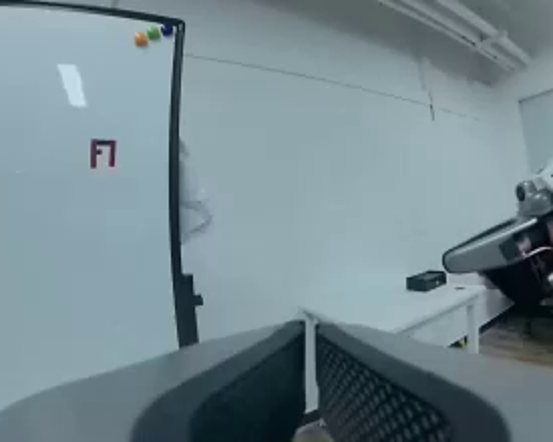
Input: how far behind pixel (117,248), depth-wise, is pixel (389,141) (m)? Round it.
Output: 1.5 m.
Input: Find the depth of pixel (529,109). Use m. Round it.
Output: 2.6 m.
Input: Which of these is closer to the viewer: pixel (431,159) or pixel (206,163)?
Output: Pixel (206,163).
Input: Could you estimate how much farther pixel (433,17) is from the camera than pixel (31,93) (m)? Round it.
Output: 1.4 m.
